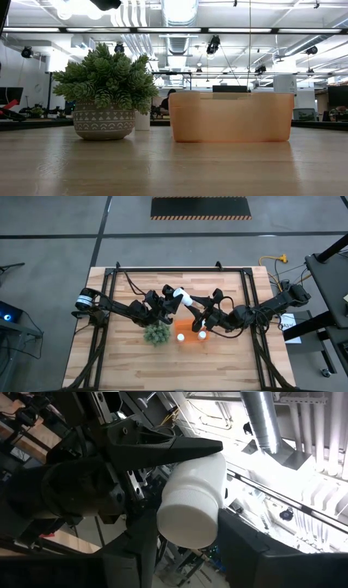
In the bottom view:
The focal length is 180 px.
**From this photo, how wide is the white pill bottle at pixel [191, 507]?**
Roughly 34 millimetres.

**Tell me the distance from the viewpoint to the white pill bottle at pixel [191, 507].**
The camera is 84 millimetres from the white pill bottle at pixel [191, 507].

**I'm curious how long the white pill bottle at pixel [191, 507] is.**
It's 54 millimetres long.

